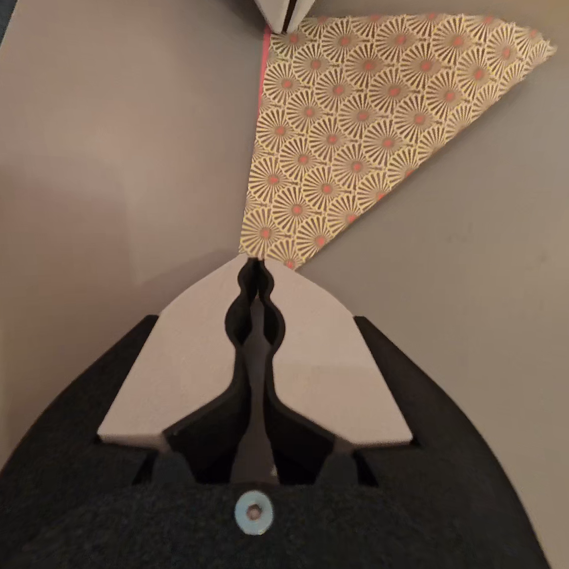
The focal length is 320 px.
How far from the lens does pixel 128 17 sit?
0.14 meters

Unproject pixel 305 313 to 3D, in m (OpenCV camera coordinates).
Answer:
(0.006, 0.009, 0.096)

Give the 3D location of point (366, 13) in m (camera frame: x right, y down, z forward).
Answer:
(0.042, -0.143, 0.178)

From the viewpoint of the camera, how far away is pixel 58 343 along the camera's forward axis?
0.396ft

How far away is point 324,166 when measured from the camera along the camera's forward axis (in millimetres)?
158

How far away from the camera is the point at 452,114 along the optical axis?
163mm

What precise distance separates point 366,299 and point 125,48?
16.0cm

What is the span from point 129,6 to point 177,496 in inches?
7.73

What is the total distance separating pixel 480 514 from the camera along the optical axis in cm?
5.5

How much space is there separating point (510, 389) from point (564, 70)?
0.622 feet

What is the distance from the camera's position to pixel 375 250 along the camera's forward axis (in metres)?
0.16

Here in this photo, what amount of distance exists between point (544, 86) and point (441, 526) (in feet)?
0.81

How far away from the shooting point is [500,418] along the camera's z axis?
0.546 feet

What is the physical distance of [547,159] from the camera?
0.642 feet

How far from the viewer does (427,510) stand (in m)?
0.06

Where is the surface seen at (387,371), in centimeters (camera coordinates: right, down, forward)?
(2.4, 2.1, 8.0)
